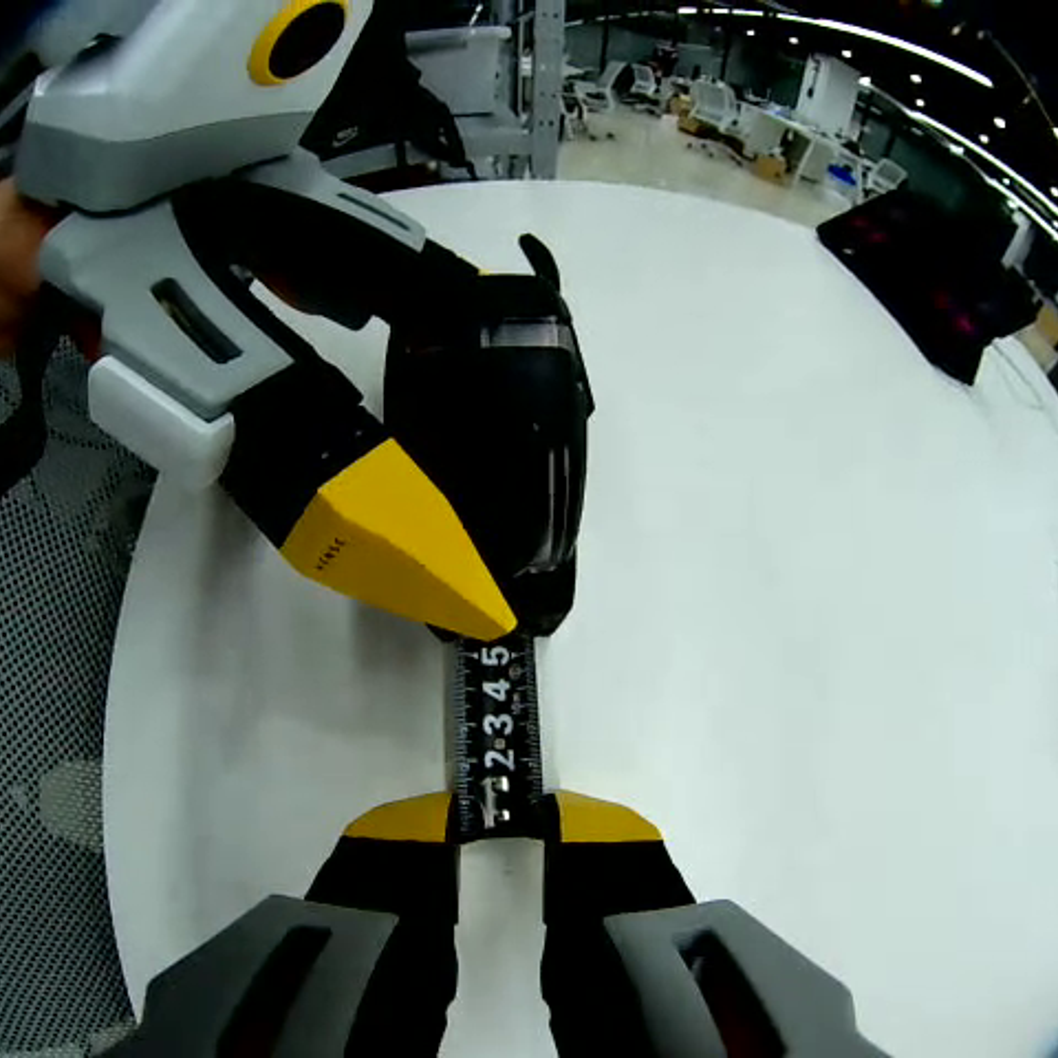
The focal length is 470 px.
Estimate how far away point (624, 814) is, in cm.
8.8
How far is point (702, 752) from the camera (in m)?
0.131
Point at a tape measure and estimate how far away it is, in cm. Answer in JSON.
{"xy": [494, 728], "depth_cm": 11.2}
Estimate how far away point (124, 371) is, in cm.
6.5
